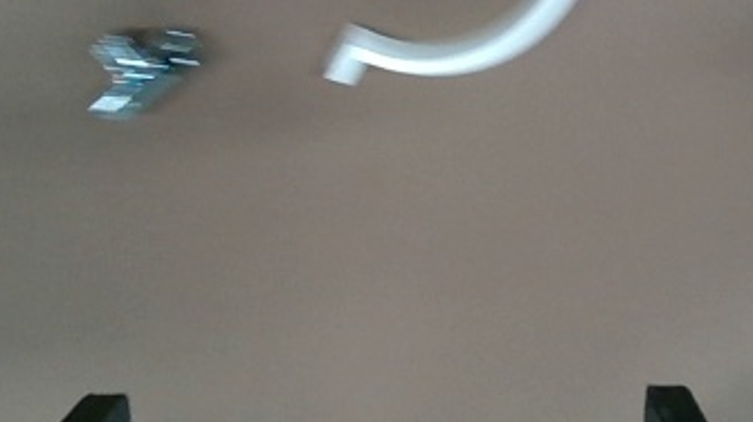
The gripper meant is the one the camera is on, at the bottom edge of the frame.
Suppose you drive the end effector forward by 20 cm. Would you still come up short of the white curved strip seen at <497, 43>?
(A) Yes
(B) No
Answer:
A
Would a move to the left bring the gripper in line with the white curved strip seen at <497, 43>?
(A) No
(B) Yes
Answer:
A
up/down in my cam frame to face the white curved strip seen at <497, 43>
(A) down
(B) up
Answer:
B
